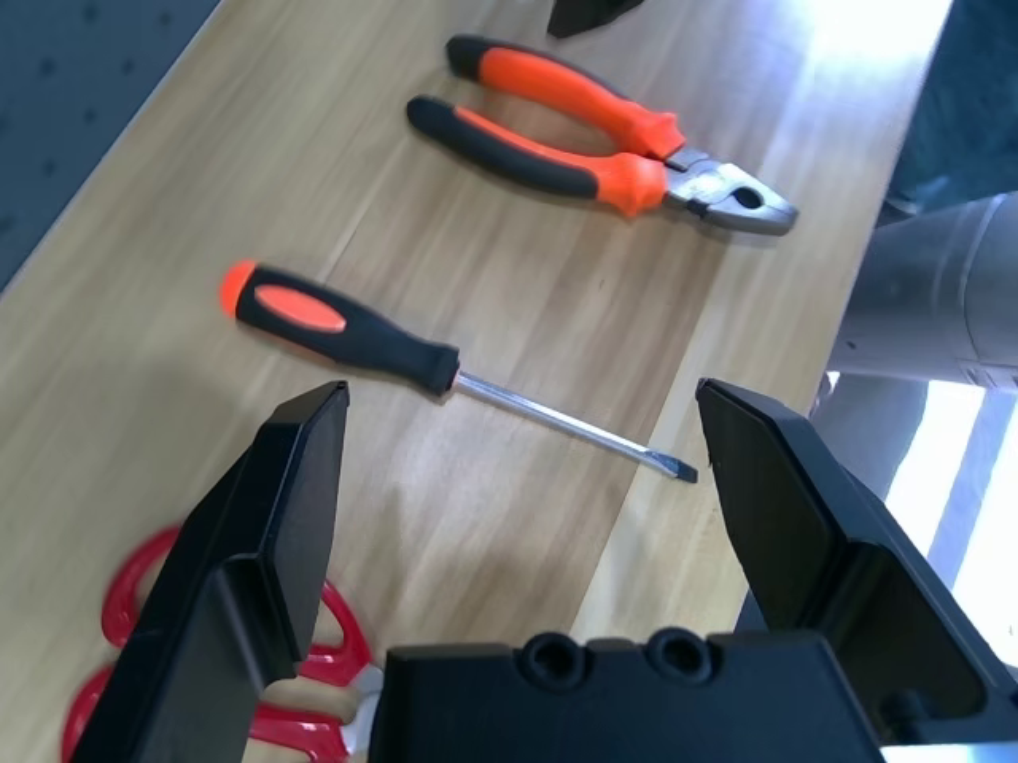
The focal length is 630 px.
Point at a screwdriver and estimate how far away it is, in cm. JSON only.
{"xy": [277, 302], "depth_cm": 22.9}
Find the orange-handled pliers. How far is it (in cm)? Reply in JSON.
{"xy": [656, 170], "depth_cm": 25.3}
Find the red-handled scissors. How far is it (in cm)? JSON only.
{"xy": [320, 735], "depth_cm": 21.0}
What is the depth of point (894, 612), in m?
0.078
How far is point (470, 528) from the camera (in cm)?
23.6
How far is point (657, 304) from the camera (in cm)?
25.1
